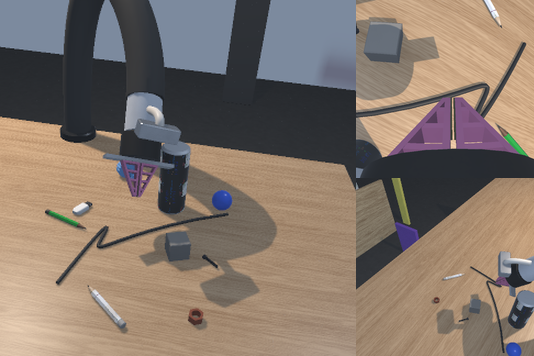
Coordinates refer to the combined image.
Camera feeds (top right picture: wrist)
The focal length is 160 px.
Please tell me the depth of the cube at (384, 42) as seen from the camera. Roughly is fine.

0.14 m

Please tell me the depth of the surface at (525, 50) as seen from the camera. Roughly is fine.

0.22 m

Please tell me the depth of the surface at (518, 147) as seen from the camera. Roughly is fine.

0.19 m

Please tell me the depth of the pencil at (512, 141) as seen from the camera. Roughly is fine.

0.19 m

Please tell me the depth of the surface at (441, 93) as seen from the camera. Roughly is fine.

0.18 m

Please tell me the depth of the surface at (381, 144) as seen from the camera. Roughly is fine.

0.16 m

